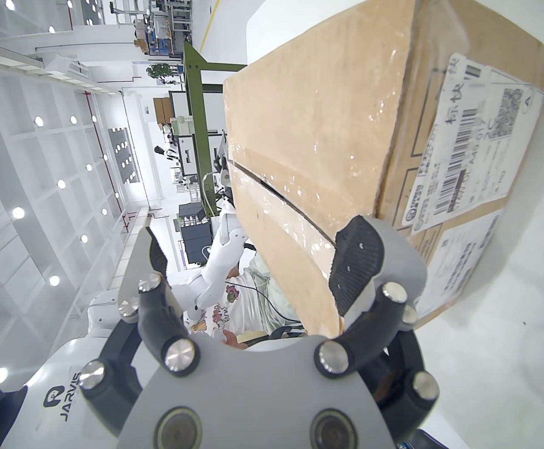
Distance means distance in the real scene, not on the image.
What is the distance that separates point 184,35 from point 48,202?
511.5 cm

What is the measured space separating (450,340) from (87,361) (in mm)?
548

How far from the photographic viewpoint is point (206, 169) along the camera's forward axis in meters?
0.882

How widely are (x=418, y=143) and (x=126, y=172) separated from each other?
7.743 m

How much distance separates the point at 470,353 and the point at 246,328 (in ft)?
2.558

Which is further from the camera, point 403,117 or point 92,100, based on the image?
point 92,100

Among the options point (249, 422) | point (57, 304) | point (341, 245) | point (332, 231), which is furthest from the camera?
point (57, 304)

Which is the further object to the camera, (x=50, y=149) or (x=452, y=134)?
(x=50, y=149)

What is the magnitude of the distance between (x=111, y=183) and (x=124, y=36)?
4058mm

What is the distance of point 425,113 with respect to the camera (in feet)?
0.261

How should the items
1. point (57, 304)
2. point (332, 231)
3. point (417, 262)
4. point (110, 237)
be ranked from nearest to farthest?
point (417, 262), point (332, 231), point (57, 304), point (110, 237)

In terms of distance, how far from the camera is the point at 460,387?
21.1cm

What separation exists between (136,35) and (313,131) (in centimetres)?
722.7

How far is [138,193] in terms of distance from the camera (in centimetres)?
649.0

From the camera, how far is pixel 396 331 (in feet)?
0.205

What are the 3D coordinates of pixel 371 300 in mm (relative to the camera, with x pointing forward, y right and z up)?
(72, 39, -30)

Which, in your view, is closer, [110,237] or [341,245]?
[341,245]

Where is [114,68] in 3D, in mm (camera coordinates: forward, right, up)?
(5457, -4293, 4282)

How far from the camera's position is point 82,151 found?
17.501ft

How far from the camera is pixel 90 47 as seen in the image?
4.607 meters

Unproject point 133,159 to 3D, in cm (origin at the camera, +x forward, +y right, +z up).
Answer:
(625.3, -408.9, 182.1)

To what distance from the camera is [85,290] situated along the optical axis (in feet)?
15.129

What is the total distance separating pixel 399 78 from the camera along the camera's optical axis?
72 mm
